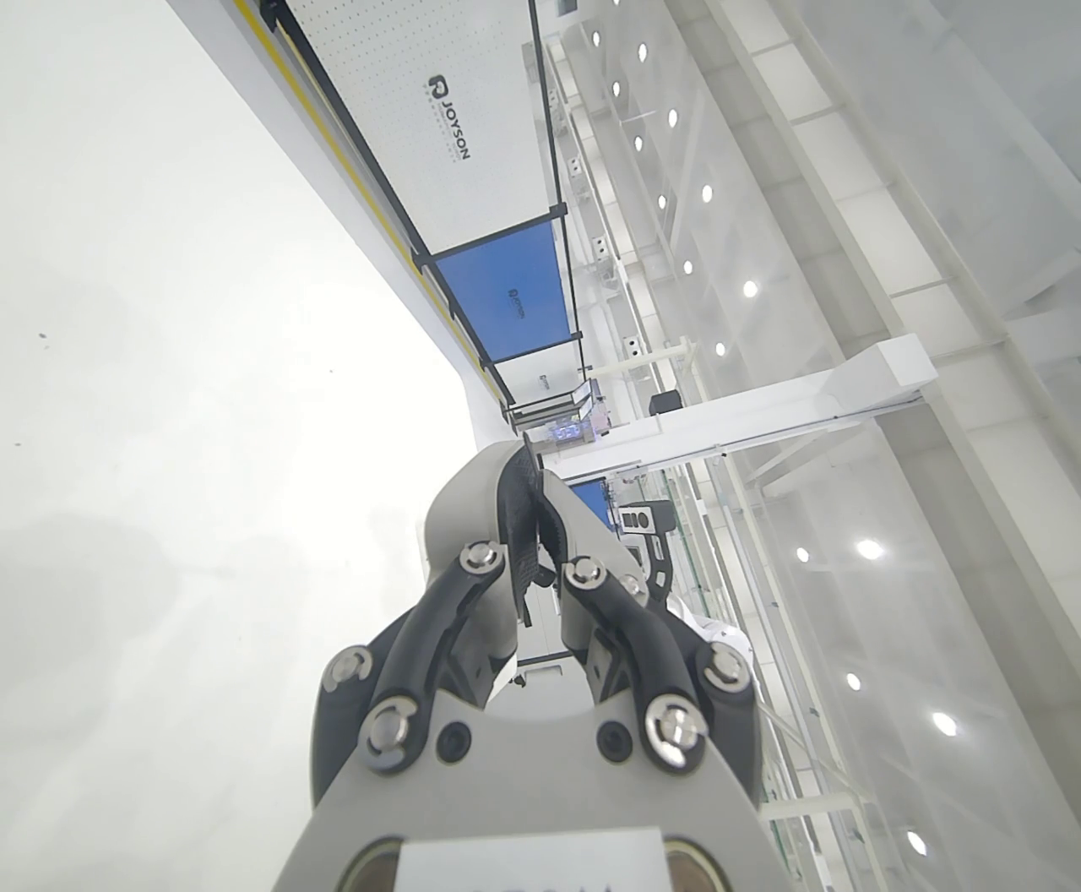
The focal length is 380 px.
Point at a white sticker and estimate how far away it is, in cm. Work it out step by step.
Position in the image: (598, 859)
Endpoints: (399, 859), (665, 859)
Size in the image = 665 − 399 = 266 px
True size ≈ 3.3 cm
Distance from the camera = focal length × true size ÷ size in the image = 380 × 3.3 ÷ 266 = 4.7 cm
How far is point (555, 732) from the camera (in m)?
0.06
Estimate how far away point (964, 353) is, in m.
2.82
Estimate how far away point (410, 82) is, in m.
1.68
